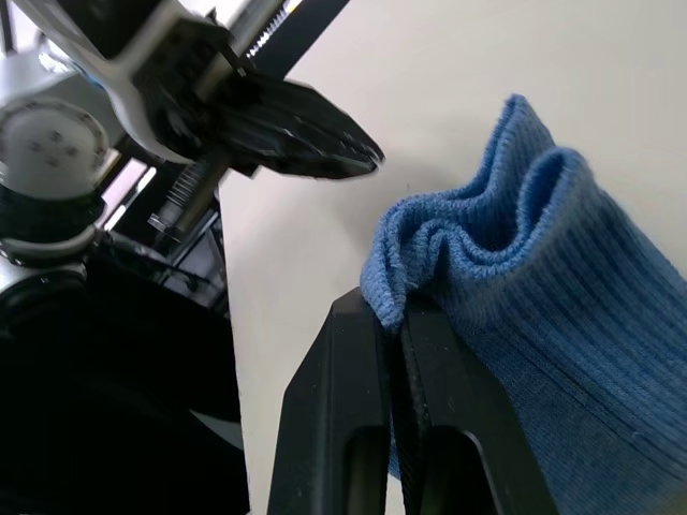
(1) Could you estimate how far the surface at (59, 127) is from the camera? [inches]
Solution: Close to 8.7 in.
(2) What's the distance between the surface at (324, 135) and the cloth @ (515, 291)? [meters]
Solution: That's roughly 0.091 m.
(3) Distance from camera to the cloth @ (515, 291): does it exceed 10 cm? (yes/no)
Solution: No.
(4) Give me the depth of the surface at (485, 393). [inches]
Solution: Around 2.4 in.
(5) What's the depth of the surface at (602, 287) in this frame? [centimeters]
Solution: 8.5 cm or so.
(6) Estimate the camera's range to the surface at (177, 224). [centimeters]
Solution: Roughly 17.8 cm.
